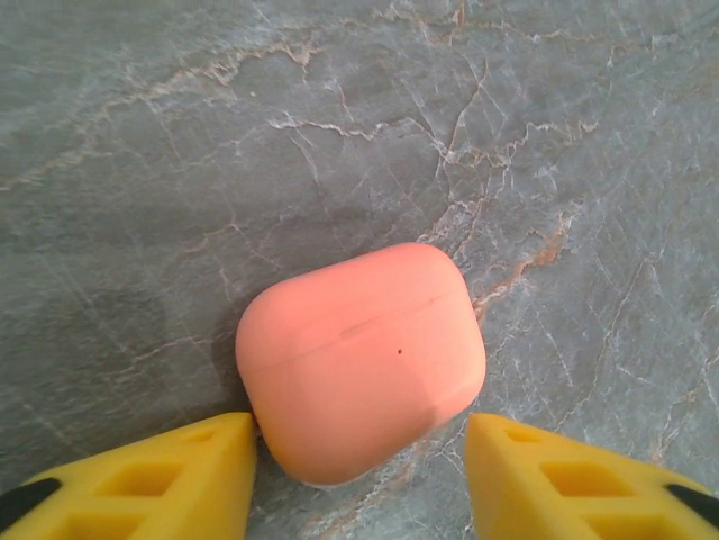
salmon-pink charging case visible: Yes
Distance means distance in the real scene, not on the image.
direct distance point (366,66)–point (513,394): 111 mm
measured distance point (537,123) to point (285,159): 107 mm
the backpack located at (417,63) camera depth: Not found
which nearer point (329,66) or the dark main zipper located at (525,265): Dark main zipper not found
